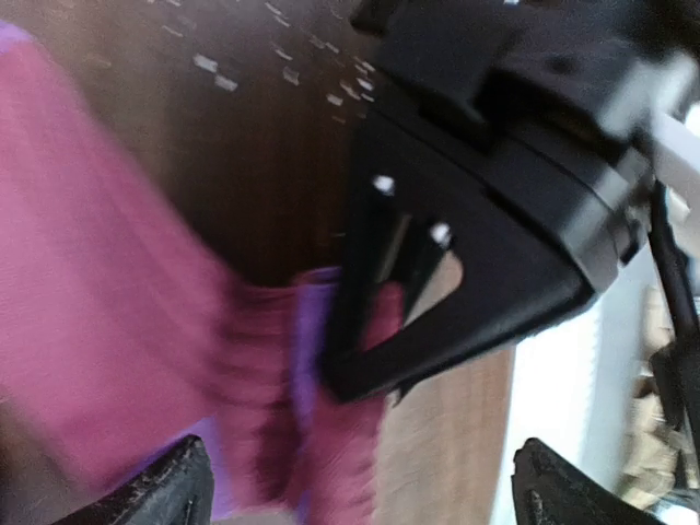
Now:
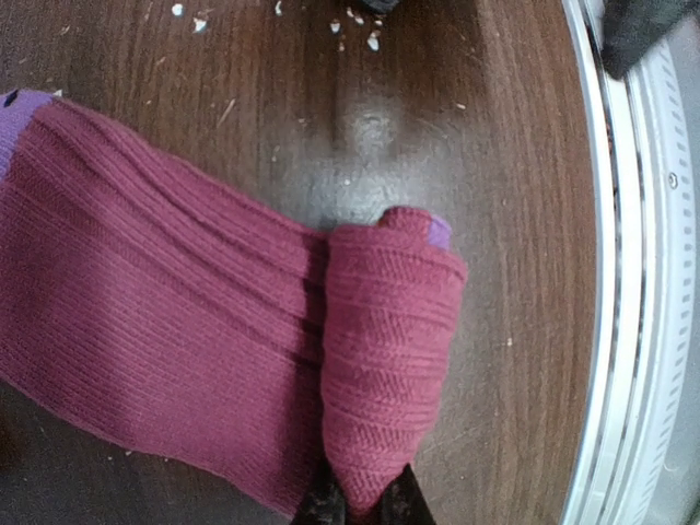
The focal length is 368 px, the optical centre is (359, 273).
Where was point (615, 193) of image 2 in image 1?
hidden
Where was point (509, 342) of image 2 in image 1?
hidden
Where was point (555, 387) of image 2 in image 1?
[481, 394]
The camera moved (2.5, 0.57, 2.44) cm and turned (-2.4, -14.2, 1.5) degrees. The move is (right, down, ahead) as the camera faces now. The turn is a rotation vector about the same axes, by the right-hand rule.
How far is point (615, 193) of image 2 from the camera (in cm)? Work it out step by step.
Same point in image 1: hidden, so can't triangulate
Depth by eye ≈ 14.5 cm
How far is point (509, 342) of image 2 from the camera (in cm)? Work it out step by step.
Same point in image 1: hidden, so can't triangulate
Depth by eye ≈ 12.5 cm
